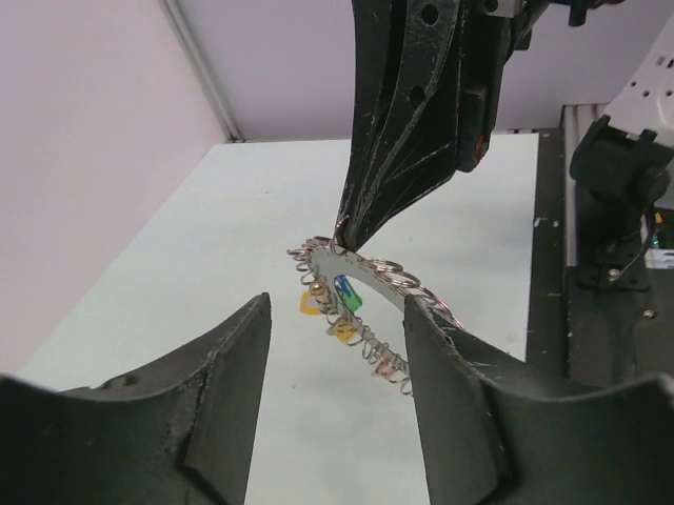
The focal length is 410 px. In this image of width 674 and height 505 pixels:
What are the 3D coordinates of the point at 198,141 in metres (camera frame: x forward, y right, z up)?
(0.924, -0.321, 0.258)

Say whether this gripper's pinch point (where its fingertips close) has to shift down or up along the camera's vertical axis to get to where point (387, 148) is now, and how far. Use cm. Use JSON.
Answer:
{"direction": "up", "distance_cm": 6.9}

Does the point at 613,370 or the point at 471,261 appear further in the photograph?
the point at 471,261

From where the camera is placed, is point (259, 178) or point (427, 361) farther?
point (259, 178)

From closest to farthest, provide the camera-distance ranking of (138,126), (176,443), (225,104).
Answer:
(176,443) < (138,126) < (225,104)

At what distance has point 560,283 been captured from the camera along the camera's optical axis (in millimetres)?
508

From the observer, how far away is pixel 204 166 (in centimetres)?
90.9

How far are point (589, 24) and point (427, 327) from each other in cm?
73.5

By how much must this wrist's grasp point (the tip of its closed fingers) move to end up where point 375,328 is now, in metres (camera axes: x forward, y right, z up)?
(0.367, 0.045, -0.074)

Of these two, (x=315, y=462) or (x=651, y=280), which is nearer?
(x=315, y=462)

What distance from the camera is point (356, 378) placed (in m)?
0.48

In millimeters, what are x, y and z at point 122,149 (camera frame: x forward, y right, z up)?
(750, -401, 194)

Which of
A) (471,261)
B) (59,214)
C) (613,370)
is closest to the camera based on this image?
(613,370)

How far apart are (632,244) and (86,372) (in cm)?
74.5

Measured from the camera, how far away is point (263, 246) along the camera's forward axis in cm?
67.8

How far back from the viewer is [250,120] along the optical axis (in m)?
0.98

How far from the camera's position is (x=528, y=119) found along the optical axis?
770mm

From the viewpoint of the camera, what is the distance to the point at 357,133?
0.21m

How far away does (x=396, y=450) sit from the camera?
1.354 feet

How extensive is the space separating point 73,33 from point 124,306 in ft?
1.46

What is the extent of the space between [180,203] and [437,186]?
0.71 meters

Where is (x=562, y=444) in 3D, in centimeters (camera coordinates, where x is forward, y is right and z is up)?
(5.1, 2.8, -2.4)

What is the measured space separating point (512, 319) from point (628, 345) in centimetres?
11.4

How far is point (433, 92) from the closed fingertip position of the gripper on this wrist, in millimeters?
107

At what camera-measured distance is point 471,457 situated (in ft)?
0.25

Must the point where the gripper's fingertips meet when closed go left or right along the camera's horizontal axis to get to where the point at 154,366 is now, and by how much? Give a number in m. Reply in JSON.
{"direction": "left", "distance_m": 0.037}

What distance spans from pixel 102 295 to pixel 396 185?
0.65m
